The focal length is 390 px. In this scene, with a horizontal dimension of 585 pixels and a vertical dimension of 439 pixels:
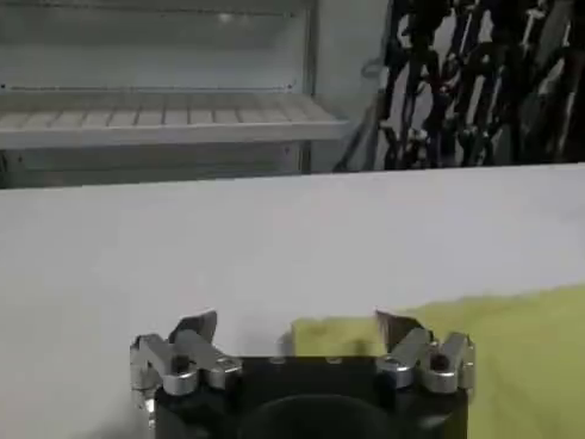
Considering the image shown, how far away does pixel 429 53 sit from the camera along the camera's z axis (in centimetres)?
100.9

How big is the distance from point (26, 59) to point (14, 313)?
104.5cm

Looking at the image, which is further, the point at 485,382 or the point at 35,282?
the point at 35,282

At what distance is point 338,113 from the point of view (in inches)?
38.67

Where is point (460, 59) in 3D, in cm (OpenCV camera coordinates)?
(39.7, -37.9, 95.0)

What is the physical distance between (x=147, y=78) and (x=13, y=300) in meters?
0.989

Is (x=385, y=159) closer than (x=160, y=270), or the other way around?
(x=160, y=270)

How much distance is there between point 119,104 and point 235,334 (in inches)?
35.42

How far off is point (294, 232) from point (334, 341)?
135 millimetres

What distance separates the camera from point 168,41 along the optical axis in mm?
1073

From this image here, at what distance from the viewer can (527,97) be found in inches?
53.92

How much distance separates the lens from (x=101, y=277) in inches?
10.97

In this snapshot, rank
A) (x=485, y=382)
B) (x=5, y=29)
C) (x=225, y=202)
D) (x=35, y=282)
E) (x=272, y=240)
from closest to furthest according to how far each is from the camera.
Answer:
(x=485, y=382)
(x=35, y=282)
(x=272, y=240)
(x=225, y=202)
(x=5, y=29)

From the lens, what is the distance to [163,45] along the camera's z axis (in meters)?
1.076

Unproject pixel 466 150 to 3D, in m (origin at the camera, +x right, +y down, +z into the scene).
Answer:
(0.513, -0.202, 1.188)

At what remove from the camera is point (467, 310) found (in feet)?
0.895

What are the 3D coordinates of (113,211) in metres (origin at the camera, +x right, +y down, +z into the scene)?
(-0.169, -0.007, 0.363)

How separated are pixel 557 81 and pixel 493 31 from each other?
30.3 cm

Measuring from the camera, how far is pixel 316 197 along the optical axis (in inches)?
16.52

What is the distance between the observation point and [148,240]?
12.81 inches

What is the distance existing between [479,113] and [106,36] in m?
1.078

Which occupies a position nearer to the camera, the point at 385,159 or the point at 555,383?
the point at 555,383

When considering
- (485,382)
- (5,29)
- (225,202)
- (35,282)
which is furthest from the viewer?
(5,29)
